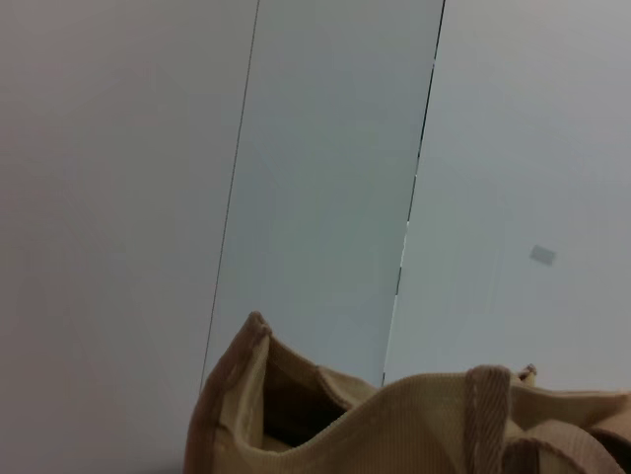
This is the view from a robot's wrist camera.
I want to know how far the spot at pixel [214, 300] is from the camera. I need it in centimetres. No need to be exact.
Looks like 65 centimetres.
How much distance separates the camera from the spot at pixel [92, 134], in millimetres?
Depth: 500 millimetres.
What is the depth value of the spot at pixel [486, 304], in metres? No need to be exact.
Somewhere near 0.86 metres.
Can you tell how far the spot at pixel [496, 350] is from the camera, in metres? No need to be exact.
Depth: 0.85 metres.
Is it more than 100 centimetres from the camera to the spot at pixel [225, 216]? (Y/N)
N.
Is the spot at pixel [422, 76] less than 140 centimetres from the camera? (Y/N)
Y.
